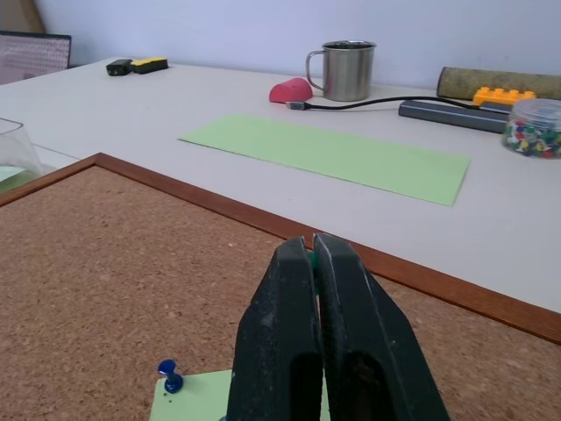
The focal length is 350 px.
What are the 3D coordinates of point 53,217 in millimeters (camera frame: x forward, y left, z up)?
(254, 165, -5)

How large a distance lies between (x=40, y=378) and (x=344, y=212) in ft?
0.676

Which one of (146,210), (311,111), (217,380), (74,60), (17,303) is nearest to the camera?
(217,380)

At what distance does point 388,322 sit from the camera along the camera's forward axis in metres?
0.065

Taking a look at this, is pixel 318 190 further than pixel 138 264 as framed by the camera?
Yes

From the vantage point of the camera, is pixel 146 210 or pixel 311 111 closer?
pixel 146 210

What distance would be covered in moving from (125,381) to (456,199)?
26.1 cm

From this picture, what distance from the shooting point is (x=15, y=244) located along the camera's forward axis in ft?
0.747

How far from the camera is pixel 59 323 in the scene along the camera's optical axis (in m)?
0.172

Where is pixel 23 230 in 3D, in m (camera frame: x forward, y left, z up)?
(0.241, 0.178, -0.014)

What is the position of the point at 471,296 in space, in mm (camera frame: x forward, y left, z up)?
(175, -99, -44)

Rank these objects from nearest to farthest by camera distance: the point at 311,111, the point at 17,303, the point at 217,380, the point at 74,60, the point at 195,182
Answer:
1. the point at 217,380
2. the point at 17,303
3. the point at 195,182
4. the point at 311,111
5. the point at 74,60

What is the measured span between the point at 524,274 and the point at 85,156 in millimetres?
408

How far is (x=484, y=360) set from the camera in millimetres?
148

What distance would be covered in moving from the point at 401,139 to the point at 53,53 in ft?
3.050

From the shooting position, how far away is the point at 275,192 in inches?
11.58

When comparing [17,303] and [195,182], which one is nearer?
[17,303]

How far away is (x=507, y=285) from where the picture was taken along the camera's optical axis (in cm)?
19.8

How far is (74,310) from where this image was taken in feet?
0.586

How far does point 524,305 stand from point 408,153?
212mm

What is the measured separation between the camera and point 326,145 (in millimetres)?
374

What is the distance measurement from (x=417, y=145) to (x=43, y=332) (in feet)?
1.177

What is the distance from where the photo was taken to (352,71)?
48.7cm
